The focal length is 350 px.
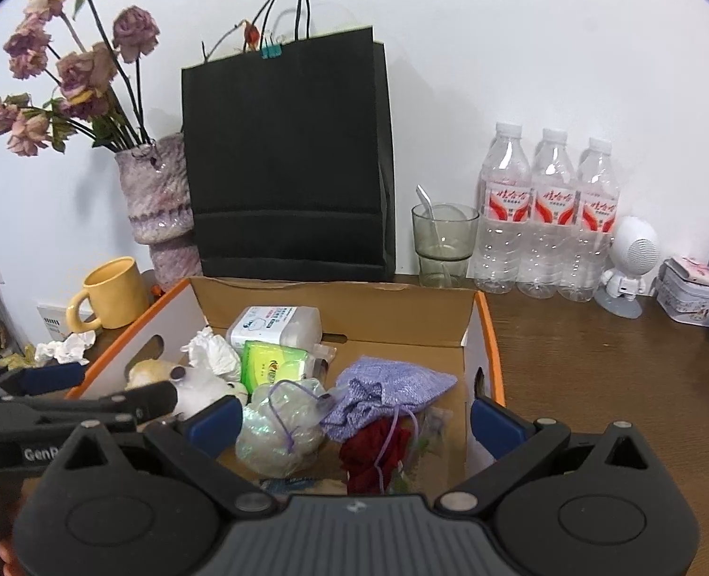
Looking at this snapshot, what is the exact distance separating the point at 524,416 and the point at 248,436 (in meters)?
0.230

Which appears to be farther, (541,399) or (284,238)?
(284,238)

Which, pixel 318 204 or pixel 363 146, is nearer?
pixel 363 146

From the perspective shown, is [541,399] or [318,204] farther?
[318,204]

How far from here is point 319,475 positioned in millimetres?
233

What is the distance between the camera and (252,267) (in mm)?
442

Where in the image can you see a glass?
(444, 245)

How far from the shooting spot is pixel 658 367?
29.0 cm

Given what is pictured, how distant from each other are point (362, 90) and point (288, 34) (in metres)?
0.202

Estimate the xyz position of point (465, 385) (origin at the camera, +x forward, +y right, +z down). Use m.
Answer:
(0.303, 0.102, 0.089)

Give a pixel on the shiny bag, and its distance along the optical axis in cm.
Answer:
(277, 433), 21.3 cm

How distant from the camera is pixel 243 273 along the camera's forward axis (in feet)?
1.467

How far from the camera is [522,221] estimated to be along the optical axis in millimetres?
393

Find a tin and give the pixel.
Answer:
[692, 297]

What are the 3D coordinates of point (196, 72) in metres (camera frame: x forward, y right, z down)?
(0.339, -0.192, -0.268)

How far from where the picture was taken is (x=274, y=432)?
21.4 cm

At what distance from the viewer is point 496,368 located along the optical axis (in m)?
0.224

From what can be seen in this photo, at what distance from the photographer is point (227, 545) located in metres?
0.040

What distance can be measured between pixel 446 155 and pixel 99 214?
704mm

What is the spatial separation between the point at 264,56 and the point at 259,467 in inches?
15.80
